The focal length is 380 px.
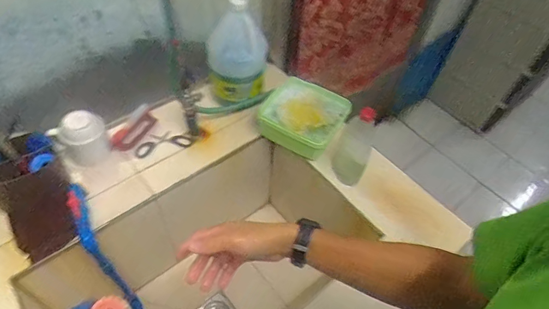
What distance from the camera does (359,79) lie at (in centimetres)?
172.7

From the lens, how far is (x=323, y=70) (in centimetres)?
155.0

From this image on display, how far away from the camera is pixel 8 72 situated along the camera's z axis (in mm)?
742

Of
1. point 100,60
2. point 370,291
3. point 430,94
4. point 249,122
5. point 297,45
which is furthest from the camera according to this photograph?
point 430,94

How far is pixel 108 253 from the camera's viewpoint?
1.028m

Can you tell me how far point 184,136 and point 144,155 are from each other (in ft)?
0.362

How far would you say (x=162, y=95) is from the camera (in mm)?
1000

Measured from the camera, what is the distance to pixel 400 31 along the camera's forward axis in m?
1.500

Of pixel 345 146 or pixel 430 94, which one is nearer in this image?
pixel 345 146

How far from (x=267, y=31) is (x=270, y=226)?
31.52 inches

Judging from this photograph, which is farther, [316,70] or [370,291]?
[316,70]

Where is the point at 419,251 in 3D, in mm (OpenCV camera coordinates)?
(190, 127, 504)

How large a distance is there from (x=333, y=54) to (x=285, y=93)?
0.540 metres

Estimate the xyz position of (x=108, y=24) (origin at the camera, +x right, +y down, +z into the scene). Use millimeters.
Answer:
(-351, -275, 810)

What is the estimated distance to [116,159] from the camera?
0.925 metres

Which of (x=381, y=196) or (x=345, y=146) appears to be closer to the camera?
(x=381, y=196)

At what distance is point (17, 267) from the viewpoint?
753 millimetres

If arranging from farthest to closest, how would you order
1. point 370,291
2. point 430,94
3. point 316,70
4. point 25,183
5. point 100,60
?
1. point 430,94
2. point 316,70
3. point 100,60
4. point 25,183
5. point 370,291

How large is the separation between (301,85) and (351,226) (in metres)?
0.391

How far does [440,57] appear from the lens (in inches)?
69.41

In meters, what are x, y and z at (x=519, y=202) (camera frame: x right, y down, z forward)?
(1.430, 0.279, 2.244)

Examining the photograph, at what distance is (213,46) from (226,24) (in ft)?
0.220

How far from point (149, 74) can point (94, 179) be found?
292 millimetres
